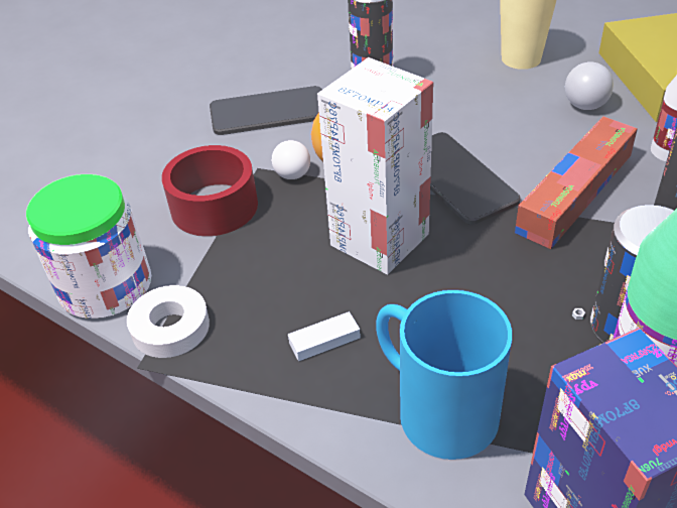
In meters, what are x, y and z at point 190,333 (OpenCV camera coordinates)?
(-0.131, 0.070, 0.710)

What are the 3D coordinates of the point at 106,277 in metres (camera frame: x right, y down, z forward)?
(-0.208, 0.021, 0.719)

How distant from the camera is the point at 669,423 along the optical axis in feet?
1.48

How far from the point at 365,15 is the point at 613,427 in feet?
2.02

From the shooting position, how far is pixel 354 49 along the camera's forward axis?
0.96 metres

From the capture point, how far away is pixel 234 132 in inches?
37.73

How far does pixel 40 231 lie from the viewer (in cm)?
68.5

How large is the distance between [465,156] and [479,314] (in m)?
0.32

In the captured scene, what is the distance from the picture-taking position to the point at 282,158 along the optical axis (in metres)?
0.86

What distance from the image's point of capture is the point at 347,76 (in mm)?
700

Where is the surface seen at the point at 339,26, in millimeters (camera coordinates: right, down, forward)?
(1, -326, 1137)

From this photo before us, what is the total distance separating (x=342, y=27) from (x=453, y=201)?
0.42 metres

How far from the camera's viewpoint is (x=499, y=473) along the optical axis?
2.012 feet

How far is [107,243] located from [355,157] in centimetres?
22.9

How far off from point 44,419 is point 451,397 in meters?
1.49

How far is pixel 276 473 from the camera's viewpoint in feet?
5.54

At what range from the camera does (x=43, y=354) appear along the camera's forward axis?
1963 millimetres
